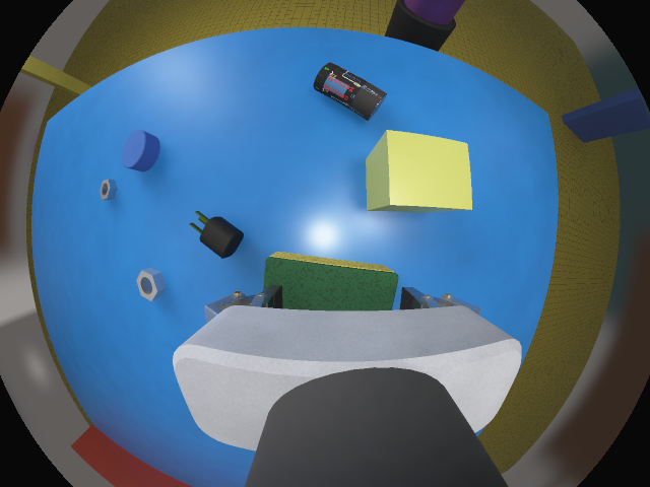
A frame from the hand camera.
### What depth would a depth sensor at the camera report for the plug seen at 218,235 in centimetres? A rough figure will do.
17

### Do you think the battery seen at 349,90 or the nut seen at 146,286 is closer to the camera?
battery

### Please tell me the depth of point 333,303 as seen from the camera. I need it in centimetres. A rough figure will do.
17

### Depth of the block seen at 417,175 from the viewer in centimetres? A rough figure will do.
12

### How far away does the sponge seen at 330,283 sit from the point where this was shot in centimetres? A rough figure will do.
16

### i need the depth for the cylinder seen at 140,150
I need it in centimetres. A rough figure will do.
16

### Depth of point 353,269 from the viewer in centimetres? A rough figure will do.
16

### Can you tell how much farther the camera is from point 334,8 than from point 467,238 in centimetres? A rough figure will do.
63

